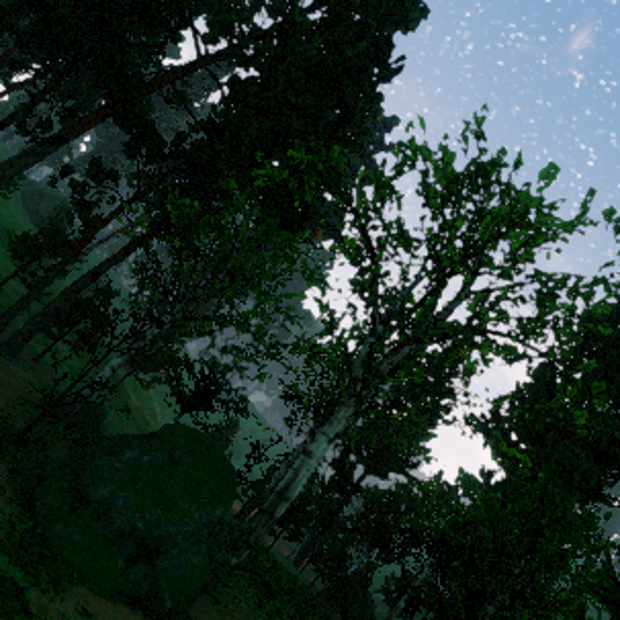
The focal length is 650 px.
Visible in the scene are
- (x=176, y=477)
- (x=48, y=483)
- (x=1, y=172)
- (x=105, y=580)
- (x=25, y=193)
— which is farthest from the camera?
(x=25, y=193)

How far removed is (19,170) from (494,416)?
39466mm

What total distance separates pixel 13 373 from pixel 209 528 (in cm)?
1659

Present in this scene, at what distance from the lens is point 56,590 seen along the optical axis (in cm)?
1667

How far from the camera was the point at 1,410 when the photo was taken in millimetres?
28378

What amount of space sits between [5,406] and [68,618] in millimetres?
15569

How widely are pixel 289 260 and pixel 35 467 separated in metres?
16.3

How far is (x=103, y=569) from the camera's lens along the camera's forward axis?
19.7 meters

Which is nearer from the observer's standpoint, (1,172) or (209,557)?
(209,557)

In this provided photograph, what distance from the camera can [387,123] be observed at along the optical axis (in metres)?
78.1

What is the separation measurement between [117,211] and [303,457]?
23379mm

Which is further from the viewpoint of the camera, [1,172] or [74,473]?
[1,172]

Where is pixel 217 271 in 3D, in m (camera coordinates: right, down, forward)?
(-4.08, -1.95, 32.48)

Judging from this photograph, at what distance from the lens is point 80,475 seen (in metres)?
22.6

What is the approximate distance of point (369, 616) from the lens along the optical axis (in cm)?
3947

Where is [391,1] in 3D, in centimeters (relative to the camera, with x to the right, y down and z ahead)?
(582, -2102, 4343)

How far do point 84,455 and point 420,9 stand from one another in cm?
3933

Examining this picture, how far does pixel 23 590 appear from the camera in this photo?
1501cm

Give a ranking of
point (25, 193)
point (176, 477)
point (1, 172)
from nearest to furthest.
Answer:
point (176, 477) → point (1, 172) → point (25, 193)

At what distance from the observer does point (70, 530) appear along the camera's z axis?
20.3m

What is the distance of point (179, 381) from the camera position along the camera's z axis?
41392 millimetres

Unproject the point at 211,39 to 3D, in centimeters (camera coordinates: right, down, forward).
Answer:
(-654, -1941, 4795)

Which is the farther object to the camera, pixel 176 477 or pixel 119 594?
pixel 176 477
